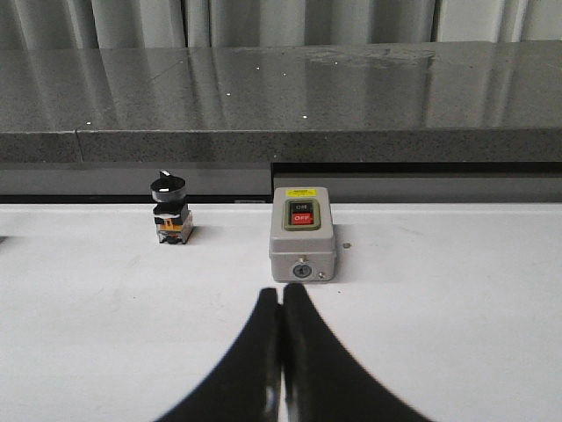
Input: How far back from the lens is the surface at (18, 179) (centimeters)? Reply in plain English.
Output: I'd estimate 54.5 cm.
Input: Is the distance from the camera to the grey switch box at (302, 233) smaller than the distance from the camera to the surface at (127, 400)? (Y/N)
Output: N
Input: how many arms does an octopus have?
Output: eight arms
Input: Which of the surface at (103, 35) and the surface at (458, 263) is the camera farther from? Reply in plain English.
Output: The surface at (103, 35) is the farther one.
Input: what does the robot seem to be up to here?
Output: it looks like it's moving in to press the red button on the box.
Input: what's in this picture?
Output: a grey box with a red button on top and a small black and orange object sit on a white surface, with a dark gripper pointing in from the bottom.
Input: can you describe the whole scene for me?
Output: a white tabletop holds a grey box with a red square and a yellow label, plus a little black and orange item to its left. behind them is a raised dark, shiny slab with pale grey panels at the back. the dark tips of a gripper reach in from the bottom edge.
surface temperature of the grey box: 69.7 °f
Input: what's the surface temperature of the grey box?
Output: 69.7 °f
